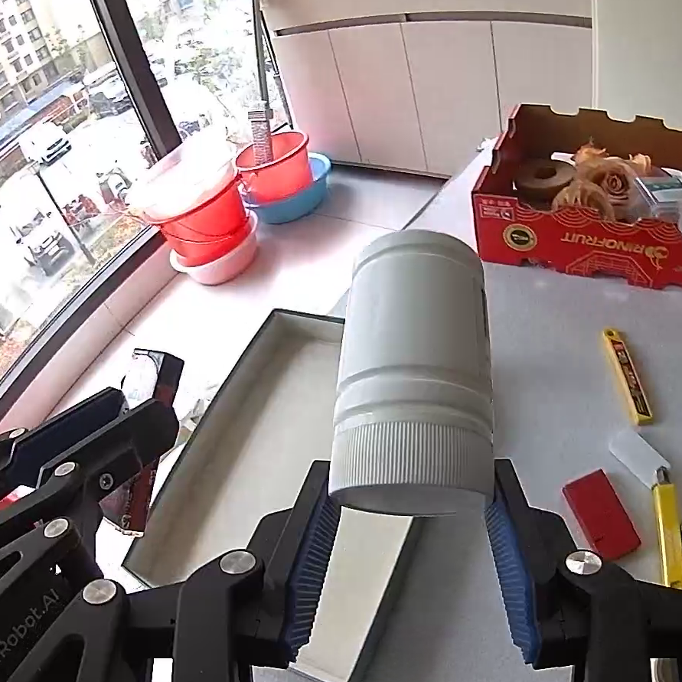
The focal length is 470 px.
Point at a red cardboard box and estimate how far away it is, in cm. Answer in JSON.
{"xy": [647, 251], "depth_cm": 41.1}
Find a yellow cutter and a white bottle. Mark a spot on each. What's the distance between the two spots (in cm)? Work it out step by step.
Yellow cutter: at (618, 351), depth: about 39.2 cm
White bottle: at (413, 393), depth: about 10.2 cm
Difference in the image plane: about 18.2 cm
Depth difference = 39.2 - 10.2 = 29.0 cm
Straight-line distance = sqrt(difference in the image plane^2 + depth difference^2) = sqrt(18.2^2 + 29.0^2) = 34.2 cm
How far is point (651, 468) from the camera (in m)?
0.316
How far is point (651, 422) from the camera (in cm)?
35.1
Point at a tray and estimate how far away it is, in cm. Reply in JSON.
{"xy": [243, 465], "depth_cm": 38.1}
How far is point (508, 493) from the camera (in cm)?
10.2
